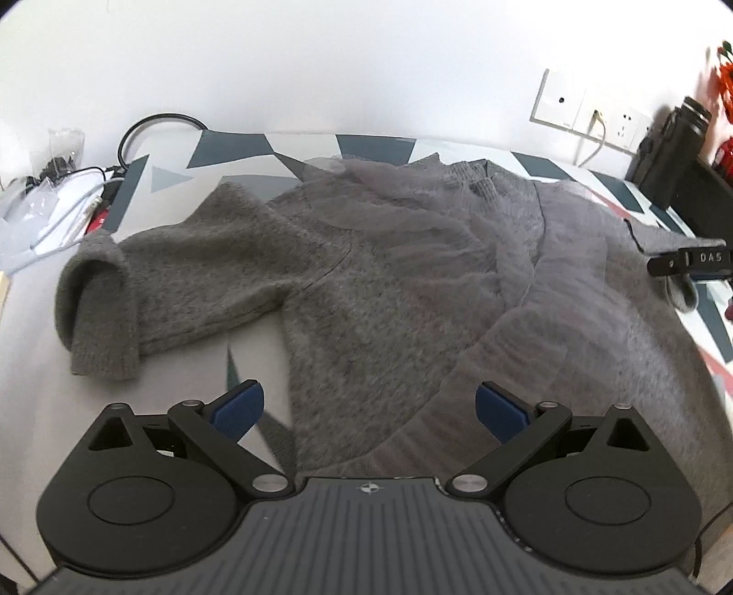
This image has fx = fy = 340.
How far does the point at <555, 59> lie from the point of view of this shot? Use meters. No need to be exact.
about 0.35 meters

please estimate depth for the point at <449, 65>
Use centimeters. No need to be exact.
about 37 centimeters

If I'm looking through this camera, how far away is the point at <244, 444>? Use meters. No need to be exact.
about 0.17 meters

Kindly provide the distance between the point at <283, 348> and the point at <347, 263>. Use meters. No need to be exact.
about 0.08 meters

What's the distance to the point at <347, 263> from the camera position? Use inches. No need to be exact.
about 10 inches

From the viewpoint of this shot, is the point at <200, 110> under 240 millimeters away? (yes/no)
no

